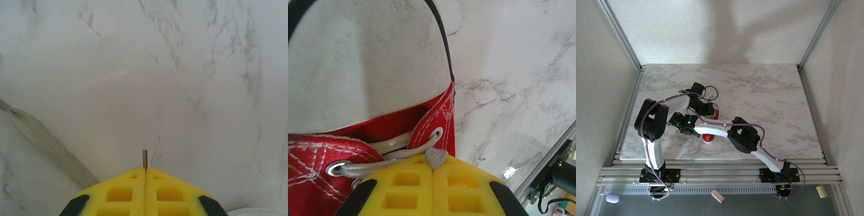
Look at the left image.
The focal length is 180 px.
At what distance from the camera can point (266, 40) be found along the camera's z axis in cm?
18.5

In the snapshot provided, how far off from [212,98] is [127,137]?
0.268ft

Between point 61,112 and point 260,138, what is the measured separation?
0.196 m

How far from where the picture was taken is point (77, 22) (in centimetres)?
9.2

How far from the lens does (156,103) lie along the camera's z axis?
0.393ft

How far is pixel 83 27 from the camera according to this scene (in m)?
0.094

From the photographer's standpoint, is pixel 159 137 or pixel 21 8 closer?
pixel 21 8

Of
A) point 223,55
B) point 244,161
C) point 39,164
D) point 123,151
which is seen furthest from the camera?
point 244,161

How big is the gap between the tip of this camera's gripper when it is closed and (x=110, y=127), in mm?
35

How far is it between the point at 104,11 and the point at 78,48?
0.027 metres

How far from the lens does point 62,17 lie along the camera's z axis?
0.292ft

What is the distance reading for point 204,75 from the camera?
141 mm

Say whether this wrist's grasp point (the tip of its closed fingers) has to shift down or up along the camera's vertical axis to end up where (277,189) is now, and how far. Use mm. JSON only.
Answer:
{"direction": "down", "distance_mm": 63}

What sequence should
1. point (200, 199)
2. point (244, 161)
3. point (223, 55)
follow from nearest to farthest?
1. point (200, 199)
2. point (223, 55)
3. point (244, 161)

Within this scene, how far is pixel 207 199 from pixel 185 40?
0.350ft

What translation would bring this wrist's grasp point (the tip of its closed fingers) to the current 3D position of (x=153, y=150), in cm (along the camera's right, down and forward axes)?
(0.6, -0.8, 2.7)

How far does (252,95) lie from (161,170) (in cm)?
12.3

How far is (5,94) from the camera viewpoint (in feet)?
0.259

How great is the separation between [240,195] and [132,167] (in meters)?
0.131

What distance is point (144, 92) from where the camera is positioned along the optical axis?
0.115 m

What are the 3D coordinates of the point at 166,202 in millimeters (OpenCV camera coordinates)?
(8, 32, 60)

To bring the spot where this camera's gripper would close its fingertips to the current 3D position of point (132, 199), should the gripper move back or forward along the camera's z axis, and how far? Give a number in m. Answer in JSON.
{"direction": "back", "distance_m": 0.031}

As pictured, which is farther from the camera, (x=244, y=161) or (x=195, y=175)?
(x=244, y=161)

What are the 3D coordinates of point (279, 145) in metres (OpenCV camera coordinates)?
(0.163, 0.043, 0.211)

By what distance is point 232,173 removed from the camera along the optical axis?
0.167 meters

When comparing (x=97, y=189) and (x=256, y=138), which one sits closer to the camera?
(x=97, y=189)

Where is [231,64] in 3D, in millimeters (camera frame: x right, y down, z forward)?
(78, -40, 158)
